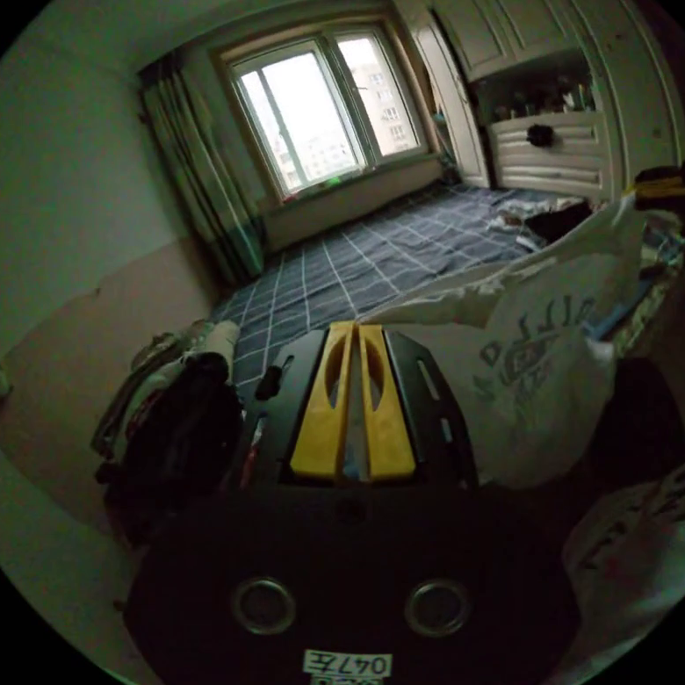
[request] What's the distance from my viewpoint to the bed near [352, 263]?
[reply] 1.65 m
[request] If I'm looking through this camera, how far away is the surface at [371, 263]?
[reply] 1.55 m
[request] How far back from the lens is the surface at [413, 121]?
[reply] 2.16 m
[request] The surface at [383, 211] is how far from the bed near [352, 263]?
[reply] 1.25 m
[request] Camera-wise, the surface at [383, 211] or the surface at [226, 239], which is closer?
[reply] The surface at [226, 239]
[request] camera to the surface at [156, 186] longer than camera to the surface at [408, 279]? True or false?
[reply] True
[request] How far does the surface at [324, 308] lie from the point of view of this shot?
[reply] 1.30 m
[request] Could you tell me how far apart the surface at [371, 263] and the surface at [413, 121] really are?
[reply] 2.29 m
